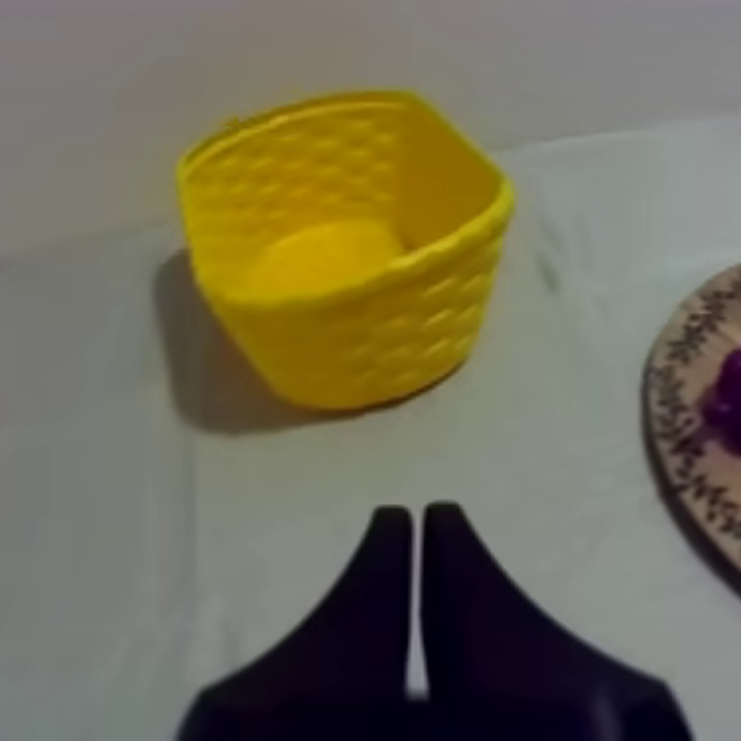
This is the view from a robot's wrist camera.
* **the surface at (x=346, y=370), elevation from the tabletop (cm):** 4.8
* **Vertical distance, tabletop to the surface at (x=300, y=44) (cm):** 13.3
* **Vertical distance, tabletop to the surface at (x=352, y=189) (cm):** 3.3
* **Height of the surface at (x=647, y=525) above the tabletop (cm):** 0.0
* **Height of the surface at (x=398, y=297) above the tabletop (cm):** 9.3
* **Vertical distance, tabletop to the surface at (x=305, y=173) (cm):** 5.6
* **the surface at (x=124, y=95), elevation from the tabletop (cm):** 12.6
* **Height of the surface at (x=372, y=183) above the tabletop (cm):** 3.6
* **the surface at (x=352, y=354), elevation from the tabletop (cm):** 6.2
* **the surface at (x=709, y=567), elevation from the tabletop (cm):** 0.0
